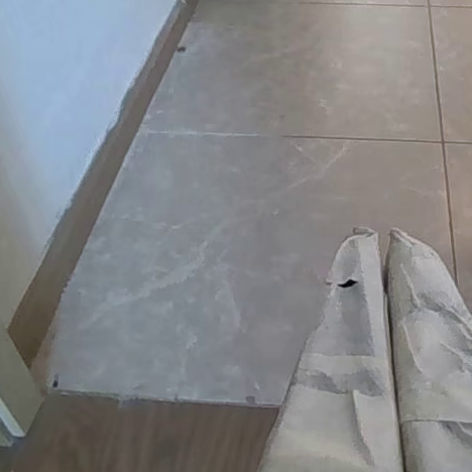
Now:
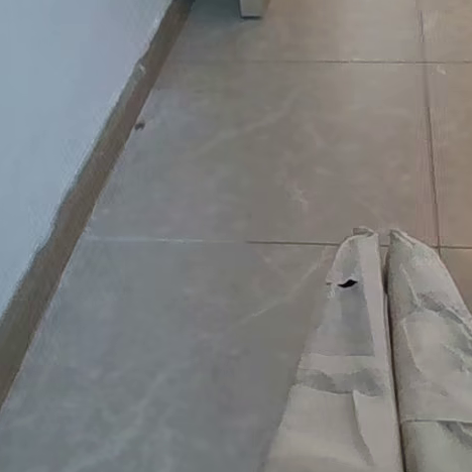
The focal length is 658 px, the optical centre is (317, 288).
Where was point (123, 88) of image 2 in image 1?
[168, 14]
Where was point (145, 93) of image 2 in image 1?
[185, 23]
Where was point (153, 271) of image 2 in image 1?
[203, 156]
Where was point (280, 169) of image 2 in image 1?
[306, 84]
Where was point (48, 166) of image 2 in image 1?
[117, 63]
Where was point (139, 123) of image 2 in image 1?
[181, 47]
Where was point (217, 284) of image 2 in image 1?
[257, 166]
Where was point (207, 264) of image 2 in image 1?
[248, 151]
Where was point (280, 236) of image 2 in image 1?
[309, 132]
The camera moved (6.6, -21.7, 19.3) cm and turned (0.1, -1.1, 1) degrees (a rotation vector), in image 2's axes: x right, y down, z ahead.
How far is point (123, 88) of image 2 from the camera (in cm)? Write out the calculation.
Match in image 1: (168, 14)
Lens distortion: small
Without the rotation = (168, 14) rotated by (-0.1, 1.1, -1) degrees = (177, 19)
Disparity in y = 19 - 88 = -69 px
Pixels from centre = 19 - 288 = -269 px
Depth = (focal length * move down - pixels from centre * move ahead) / disparity = (658 * (-21.7) - (-269) * 19.3) / (-69) = (-14278.6 - (-5191.7)) / (-69) = -9086.9 / (-69) = 131.7 cm
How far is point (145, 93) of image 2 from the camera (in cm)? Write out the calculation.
Match in image 1: (185, 23)
Lens distortion: small
Without the rotation = (185, 23) rotated by (-0.1, 1.1, -1) degrees = (194, 28)
Disparity in y = 28 - 93 = -65 px
Pixels from centre = 28 - 288 = -260 px
Depth = (focal length * move down - pixels from centre * move ahead) / disparity = (658 * (-21.7) - (-260) * 19.3) / (-65) = (-14278.6 - (-5018)) / (-65) = -9260.6 / (-65) = 142.5 cm
